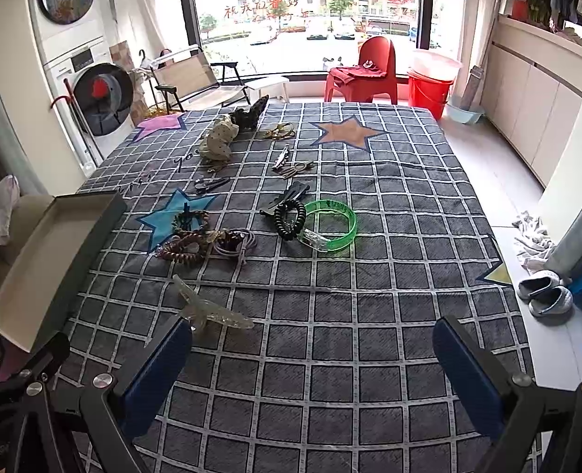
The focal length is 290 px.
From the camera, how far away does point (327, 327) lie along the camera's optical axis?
0.264m

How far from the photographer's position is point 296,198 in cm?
38.7

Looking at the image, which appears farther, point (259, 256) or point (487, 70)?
point (487, 70)

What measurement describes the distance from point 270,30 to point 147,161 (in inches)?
72.58

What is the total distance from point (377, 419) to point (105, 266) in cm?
38.2

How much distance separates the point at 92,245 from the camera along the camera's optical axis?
0.347 meters

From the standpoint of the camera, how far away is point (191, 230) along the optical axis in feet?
1.217

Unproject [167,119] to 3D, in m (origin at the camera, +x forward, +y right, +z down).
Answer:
(0.671, -0.332, -0.308)

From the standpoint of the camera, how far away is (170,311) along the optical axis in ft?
0.950

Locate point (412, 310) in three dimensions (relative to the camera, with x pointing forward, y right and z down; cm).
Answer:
(26.4, 12.1, 7.4)

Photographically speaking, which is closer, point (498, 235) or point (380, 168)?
point (380, 168)

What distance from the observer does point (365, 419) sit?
20.0 centimetres

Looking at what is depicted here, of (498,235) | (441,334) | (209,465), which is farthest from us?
(498,235)

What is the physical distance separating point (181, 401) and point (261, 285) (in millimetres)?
147

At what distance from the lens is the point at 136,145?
0.594 meters

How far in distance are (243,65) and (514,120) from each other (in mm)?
1992

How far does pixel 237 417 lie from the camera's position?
21.1 cm

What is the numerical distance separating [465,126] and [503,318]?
1.951m

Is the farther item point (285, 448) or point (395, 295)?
point (395, 295)

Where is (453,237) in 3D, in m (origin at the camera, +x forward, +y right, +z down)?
(0.320, 0.203, 0.001)

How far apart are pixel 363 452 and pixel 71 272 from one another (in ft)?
1.309

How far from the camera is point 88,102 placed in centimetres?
132.8

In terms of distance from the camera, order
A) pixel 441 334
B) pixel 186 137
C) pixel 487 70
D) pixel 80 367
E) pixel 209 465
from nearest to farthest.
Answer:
1. pixel 441 334
2. pixel 209 465
3. pixel 80 367
4. pixel 186 137
5. pixel 487 70
